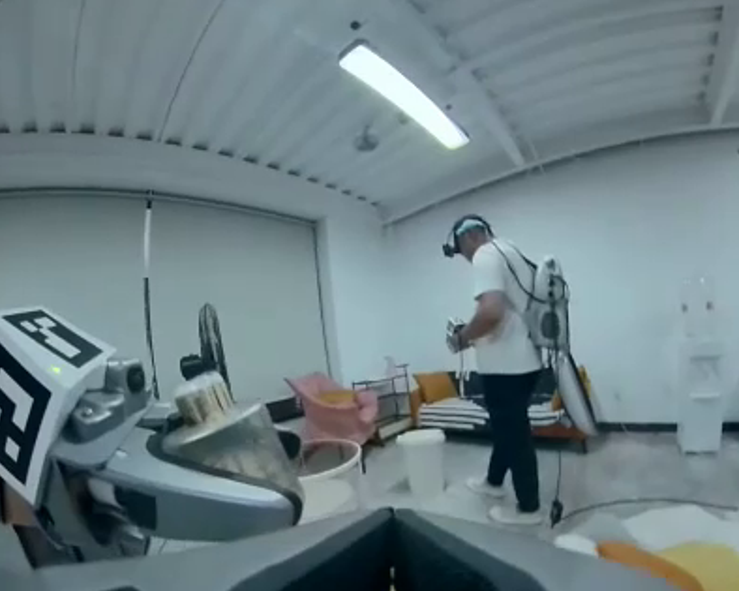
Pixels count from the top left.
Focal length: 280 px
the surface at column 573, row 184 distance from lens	8.2 feet
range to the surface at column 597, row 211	7.7 feet
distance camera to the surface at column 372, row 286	12.0 feet
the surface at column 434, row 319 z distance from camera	11.3 feet
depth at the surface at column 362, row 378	10.7 feet
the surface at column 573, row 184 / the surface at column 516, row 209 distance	2.1 feet
